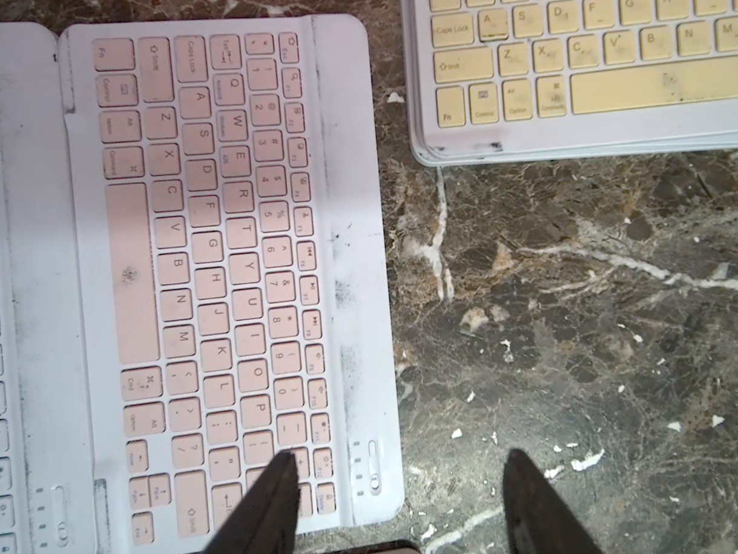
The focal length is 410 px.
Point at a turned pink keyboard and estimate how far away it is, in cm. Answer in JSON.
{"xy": [210, 190], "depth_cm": 20.5}
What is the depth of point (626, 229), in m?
0.238
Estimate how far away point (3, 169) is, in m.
0.193
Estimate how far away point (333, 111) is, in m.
0.211
